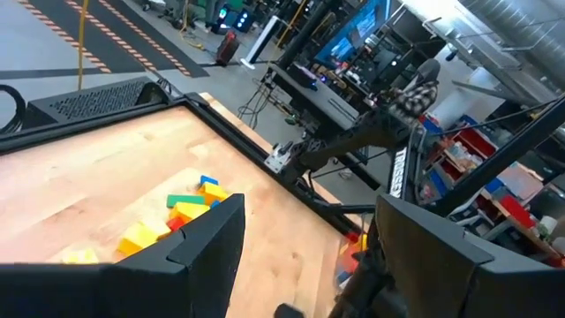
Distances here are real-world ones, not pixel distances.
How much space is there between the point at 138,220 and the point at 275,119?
330.8cm

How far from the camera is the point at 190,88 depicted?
9.640 feet

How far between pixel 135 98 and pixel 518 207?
162.39 inches

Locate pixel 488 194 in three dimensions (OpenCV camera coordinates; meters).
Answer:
(2.646, 0.422, 3.679)

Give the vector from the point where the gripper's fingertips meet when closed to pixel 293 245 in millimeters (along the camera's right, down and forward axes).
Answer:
(10, 171, 547)

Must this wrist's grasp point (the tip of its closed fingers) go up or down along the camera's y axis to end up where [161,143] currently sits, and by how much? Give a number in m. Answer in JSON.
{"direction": "up", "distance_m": 0.060}

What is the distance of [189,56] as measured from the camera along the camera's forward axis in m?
3.58

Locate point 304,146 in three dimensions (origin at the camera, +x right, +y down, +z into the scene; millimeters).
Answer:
(52, -43, 777)

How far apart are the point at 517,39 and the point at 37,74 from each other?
5.21m

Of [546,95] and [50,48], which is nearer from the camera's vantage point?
[50,48]

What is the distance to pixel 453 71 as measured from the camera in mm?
4592

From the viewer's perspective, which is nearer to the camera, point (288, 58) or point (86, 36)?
point (288, 58)

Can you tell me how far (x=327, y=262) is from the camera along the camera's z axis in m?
0.68

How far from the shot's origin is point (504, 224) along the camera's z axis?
332.9cm

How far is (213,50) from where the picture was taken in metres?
4.19

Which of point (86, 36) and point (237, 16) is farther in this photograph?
point (237, 16)

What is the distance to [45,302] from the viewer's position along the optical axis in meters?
0.04

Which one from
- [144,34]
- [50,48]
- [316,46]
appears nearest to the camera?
[316,46]

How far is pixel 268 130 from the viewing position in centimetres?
328.1

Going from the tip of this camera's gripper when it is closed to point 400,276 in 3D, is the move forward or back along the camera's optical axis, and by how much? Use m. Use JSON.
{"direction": "back", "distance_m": 0.020}

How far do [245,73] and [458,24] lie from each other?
3.35m

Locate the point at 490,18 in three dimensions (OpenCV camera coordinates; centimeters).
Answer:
(279.4, -194.6, 384.5)

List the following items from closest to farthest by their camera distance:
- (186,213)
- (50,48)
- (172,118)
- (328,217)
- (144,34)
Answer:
(186,213) < (172,118) < (328,217) < (50,48) < (144,34)

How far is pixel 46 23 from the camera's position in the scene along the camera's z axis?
88.68 inches

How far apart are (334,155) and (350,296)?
377 millimetres

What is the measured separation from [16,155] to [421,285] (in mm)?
535

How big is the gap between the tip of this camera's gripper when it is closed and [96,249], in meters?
0.39
